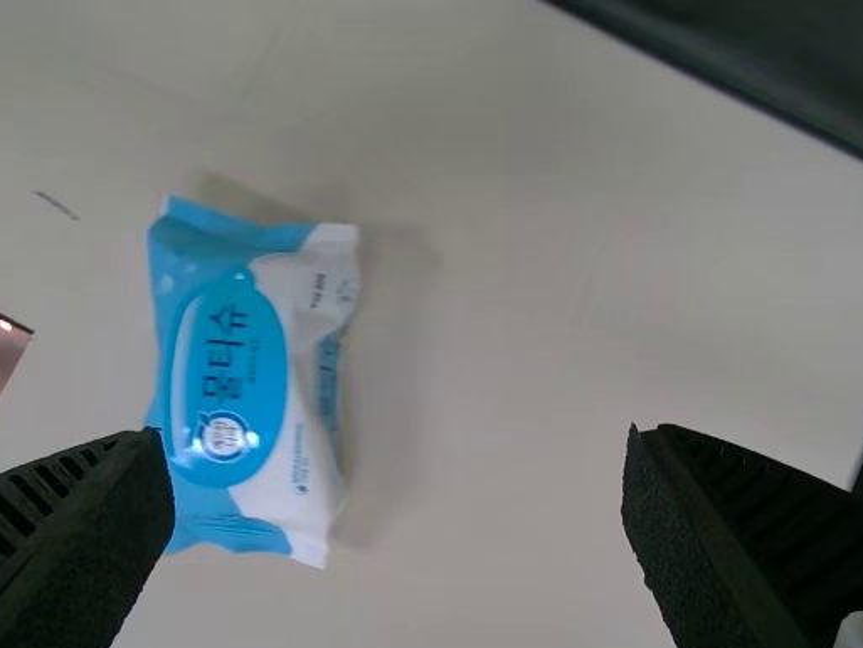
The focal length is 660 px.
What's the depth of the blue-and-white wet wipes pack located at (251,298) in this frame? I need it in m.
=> 0.251 meters
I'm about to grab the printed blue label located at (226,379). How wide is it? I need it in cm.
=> 4.5 centimeters
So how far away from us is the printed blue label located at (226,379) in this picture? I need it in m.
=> 0.247 meters
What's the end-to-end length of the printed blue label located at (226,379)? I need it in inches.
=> 3.1 inches
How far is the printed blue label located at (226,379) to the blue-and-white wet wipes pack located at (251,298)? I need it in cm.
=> 3.2 centimeters
